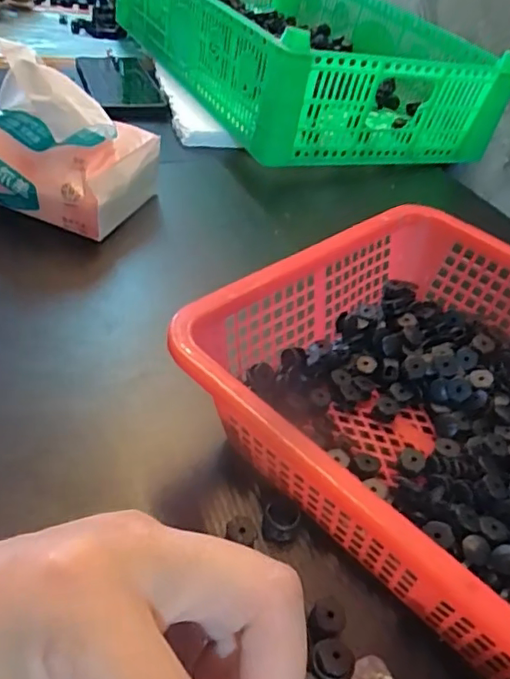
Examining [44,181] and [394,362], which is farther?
[44,181]

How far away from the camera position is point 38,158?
40.5 centimetres

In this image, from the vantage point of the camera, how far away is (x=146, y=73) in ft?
2.357

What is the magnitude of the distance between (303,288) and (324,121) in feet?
0.922

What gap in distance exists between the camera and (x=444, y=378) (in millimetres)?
324

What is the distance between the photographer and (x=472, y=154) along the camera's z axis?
63.7 centimetres

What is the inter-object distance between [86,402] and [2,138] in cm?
23.1

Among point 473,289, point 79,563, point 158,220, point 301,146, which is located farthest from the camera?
point 301,146

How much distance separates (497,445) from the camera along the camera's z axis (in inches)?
11.62

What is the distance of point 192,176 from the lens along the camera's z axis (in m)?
0.525

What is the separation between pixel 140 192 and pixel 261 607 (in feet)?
1.232

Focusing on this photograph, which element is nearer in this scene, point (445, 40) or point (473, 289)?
point (473, 289)

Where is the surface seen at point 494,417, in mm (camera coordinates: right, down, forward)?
(131, 43, 313)

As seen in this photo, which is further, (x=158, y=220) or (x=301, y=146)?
(x=301, y=146)

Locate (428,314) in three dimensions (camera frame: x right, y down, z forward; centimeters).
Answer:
(11.0, -1.6, 36.3)

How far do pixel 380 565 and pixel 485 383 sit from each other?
134 millimetres

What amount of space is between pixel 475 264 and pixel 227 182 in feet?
0.804

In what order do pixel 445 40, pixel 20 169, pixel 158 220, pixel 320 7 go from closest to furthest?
pixel 20 169 → pixel 158 220 → pixel 445 40 → pixel 320 7

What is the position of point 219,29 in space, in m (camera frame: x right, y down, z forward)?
(-0.035, -0.305, 0.556)

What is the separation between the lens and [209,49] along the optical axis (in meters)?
0.590

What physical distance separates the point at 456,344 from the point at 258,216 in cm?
21.1

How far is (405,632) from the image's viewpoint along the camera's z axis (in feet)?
0.802

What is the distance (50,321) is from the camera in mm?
349
